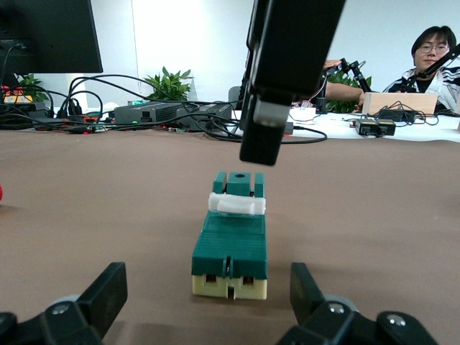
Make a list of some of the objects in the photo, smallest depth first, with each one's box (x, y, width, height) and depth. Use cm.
- green plastic connector block: [191, 172, 77, 127]; 16.2 cm
- black power adapter: [377, 119, 19, 18]; 72.8 cm
- black power adapter: [355, 119, 25, 18]; 73.0 cm
- gray metal box: [114, 101, 69, 23]; 77.9 cm
- black monitor: [0, 0, 103, 74]; 78.3 cm
- black power adapter: [376, 109, 42, 15]; 100.2 cm

